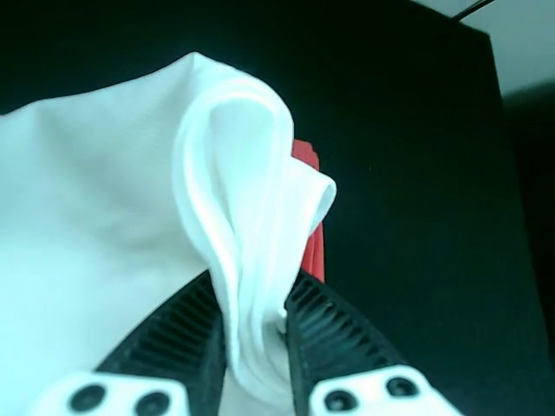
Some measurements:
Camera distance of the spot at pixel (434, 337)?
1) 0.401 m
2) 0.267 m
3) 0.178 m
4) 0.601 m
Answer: 2) 0.267 m
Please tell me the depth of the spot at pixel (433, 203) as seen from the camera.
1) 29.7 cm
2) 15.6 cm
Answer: 1) 29.7 cm
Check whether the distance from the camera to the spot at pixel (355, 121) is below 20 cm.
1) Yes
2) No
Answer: 2) No
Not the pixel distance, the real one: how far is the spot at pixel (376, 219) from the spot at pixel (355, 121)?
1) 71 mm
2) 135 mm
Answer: 1) 71 mm
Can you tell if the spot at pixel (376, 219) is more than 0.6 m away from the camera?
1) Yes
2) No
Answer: 2) No
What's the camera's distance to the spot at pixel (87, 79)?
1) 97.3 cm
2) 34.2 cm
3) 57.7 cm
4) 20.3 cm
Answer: 4) 20.3 cm
